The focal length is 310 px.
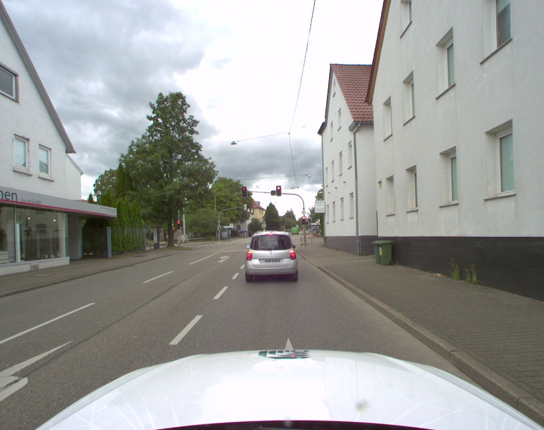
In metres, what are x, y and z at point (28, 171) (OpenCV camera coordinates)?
(-11.08, -1.92, 14.55)

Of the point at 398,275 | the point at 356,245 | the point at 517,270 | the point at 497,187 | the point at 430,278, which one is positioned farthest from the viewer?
the point at 356,245

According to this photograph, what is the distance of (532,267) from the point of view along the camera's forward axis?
5.57m

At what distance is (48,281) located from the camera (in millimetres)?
11207

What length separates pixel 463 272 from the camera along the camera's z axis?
300 inches

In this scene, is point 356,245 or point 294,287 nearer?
point 294,287

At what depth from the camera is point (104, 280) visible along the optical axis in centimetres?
1149

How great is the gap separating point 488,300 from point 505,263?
1162mm

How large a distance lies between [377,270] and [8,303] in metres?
10.5

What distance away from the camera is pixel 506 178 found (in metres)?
6.80

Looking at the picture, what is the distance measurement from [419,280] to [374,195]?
933cm

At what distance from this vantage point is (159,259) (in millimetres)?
21538

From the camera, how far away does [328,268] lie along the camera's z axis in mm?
11569

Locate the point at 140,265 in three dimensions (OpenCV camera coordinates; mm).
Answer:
(-7278, 2803, 17226)

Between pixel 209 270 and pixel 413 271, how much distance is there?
25.6ft

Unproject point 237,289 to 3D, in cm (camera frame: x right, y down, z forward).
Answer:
(-93, 201, 834)

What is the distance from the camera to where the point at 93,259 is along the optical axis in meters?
21.1

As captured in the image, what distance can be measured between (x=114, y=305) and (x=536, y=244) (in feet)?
28.1

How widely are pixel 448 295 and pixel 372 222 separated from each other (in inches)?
420

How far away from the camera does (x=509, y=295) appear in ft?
19.3

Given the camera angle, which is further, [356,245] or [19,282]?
[356,245]

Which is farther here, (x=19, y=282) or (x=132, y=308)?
(x=19, y=282)

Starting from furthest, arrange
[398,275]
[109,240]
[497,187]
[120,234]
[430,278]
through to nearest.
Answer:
[120,234]
[109,240]
[398,275]
[430,278]
[497,187]
